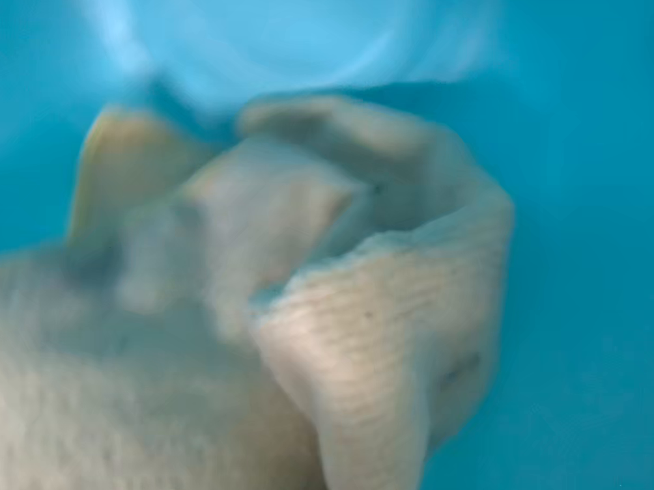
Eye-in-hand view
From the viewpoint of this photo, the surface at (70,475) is 7.1 cm away.
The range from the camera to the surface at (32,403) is 7.6 cm.
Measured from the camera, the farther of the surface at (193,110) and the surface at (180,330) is the surface at (193,110).
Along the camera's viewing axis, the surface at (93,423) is 7.4 cm out.
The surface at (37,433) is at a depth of 7.4 cm.
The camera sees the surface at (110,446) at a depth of 7.3 cm.
